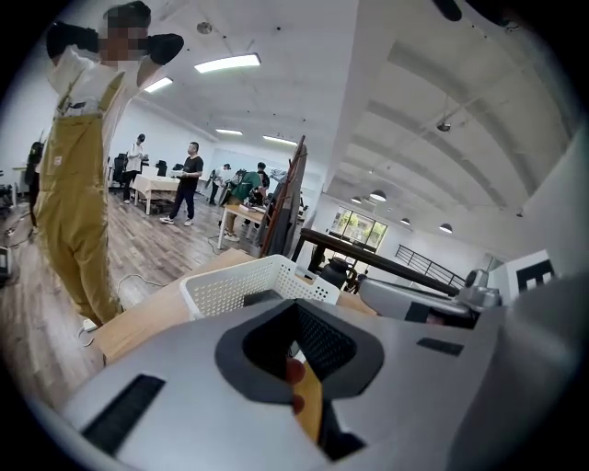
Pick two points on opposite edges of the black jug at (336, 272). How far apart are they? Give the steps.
Real span ≈ 11.7 cm
Edges: (327, 264), (345, 280)
Apparent span = √((345 - 327)² + (280 - 264)²) = 24 px
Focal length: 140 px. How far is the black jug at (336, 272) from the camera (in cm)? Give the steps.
Depth = focal length × real span / apparent span = 140 × 11.7 / 24 = 68.2 cm
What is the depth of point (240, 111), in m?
3.560
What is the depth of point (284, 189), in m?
1.104
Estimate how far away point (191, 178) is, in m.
2.178
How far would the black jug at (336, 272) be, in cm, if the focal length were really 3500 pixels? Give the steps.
Depth = focal length × real span / apparent span = 3500 × 11.7 / 24 = 1706.2 cm
